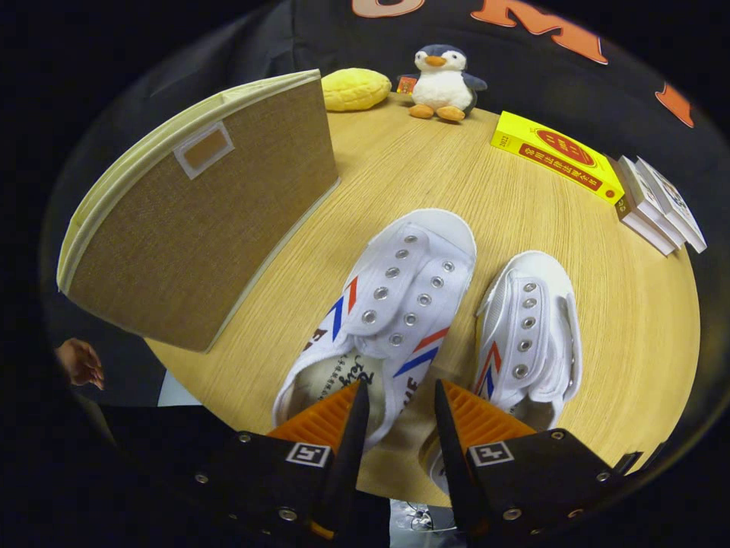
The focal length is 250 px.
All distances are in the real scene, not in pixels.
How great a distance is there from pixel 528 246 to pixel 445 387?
0.200 m

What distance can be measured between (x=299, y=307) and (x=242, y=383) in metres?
0.099

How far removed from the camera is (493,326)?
0.490 ft

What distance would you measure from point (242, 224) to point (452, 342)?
0.210 meters

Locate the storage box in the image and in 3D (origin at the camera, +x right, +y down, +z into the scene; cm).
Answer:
[211, 229], at (-11.8, -3.9, 16.1)

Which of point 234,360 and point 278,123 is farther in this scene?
point 234,360

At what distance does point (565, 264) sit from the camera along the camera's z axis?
0.211m

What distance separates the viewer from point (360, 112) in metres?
0.419

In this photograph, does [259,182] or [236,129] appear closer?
[236,129]

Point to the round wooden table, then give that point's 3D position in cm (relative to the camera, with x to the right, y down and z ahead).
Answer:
(591, 304), at (24.1, 3.6, 18.3)

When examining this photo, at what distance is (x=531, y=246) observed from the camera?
0.744 ft

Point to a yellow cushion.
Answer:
[355,89]

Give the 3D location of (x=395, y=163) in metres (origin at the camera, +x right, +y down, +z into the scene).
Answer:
(0.036, -0.176, 0.313)

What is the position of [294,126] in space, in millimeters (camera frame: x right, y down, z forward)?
(-67, -146, 176)

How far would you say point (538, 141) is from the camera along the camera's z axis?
0.281 metres

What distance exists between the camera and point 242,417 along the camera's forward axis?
0.171 m

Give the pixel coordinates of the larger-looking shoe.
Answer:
[393,304]

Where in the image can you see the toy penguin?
[442, 82]

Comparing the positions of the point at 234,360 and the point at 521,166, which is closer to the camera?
the point at 234,360

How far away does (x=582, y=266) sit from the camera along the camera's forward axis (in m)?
0.206

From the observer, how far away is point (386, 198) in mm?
278

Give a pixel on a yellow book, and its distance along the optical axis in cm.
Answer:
(557, 157), 26.5 cm

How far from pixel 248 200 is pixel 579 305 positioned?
0.335m
